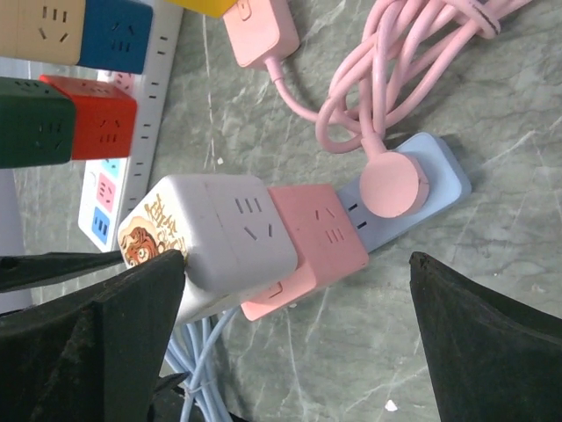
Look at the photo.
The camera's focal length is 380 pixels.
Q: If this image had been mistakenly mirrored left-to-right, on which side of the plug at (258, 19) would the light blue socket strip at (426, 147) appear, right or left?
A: left
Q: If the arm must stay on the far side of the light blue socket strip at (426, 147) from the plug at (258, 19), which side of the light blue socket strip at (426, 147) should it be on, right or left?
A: right
